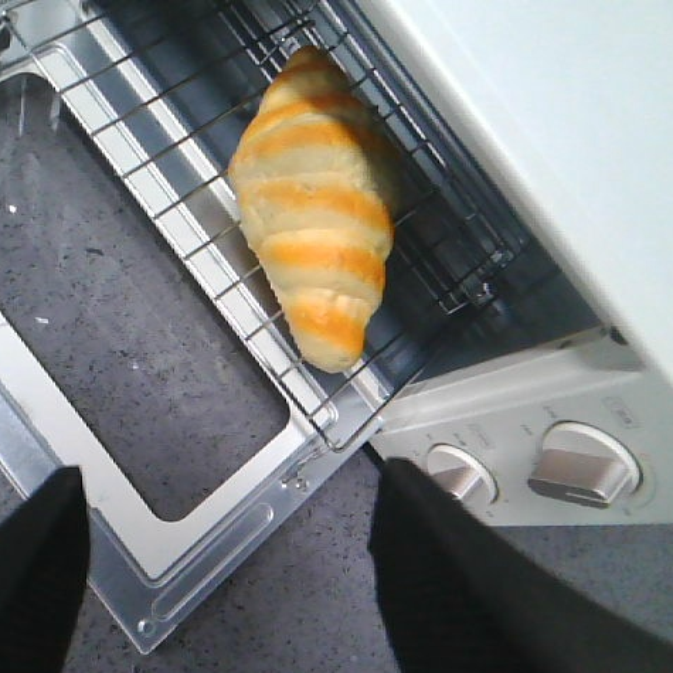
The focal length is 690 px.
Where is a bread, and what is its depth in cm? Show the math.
Pixel: (313, 166)
Edge pixels: (269, 85), (376, 309)
Size in pixels = √((376 − 269)² + (309 − 85)²) = 248 px
Actual size ≈ 11.1 cm
Depth = focal length × actual size ÷ size in pixels = 690 × 11.1 ÷ 248 = 30.9 cm
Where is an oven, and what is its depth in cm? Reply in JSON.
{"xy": [20, 163], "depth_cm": 36.6}
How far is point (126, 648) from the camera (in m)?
0.326
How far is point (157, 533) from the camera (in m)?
0.313
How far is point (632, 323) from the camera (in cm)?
22.4
